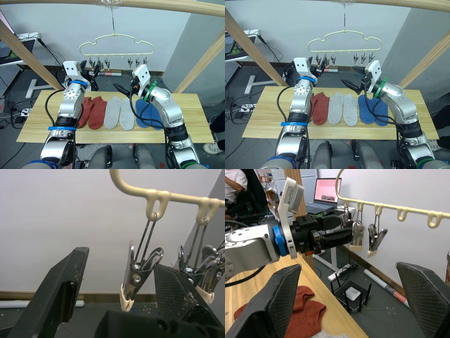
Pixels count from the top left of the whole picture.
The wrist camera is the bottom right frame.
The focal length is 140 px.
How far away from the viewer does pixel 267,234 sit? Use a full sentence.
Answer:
The distance from the camera to pixel 267,234 is 0.190 meters.
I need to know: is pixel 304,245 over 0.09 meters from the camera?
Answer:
Yes.
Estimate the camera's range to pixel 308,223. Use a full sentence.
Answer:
The z-distance from the camera to pixel 308,223 is 0.212 meters.
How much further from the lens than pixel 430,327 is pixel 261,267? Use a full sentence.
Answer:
Measured from the camera, pixel 261,267 sits behind pixel 430,327 by 0.171 meters.
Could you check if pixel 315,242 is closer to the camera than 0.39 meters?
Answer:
Yes.
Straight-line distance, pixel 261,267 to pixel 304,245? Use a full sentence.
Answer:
Pixel 304,245 lies at a distance from pixel 261,267 of about 0.089 meters.
